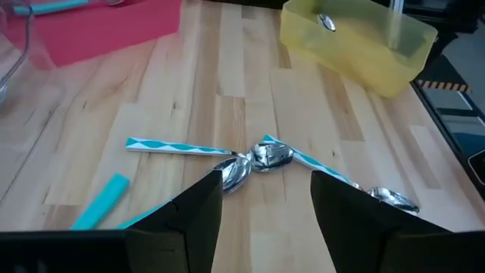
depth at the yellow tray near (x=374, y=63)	39.8 cm
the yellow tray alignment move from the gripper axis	right: 20.0 cm / up: 3.6 cm
